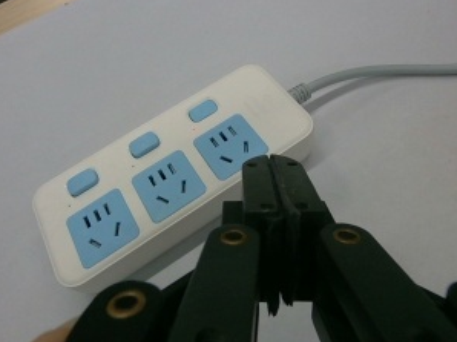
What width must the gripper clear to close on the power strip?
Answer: Around 2.9 inches
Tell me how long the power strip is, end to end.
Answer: Around 6.5 inches
